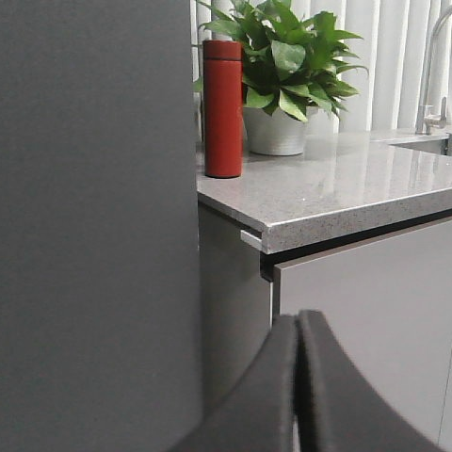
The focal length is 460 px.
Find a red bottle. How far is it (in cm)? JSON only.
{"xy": [223, 107], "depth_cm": 88.2}
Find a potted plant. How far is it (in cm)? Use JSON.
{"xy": [277, 70], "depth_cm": 111.4}
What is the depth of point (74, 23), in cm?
44.9
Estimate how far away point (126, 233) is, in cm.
55.2
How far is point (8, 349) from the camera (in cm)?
49.5
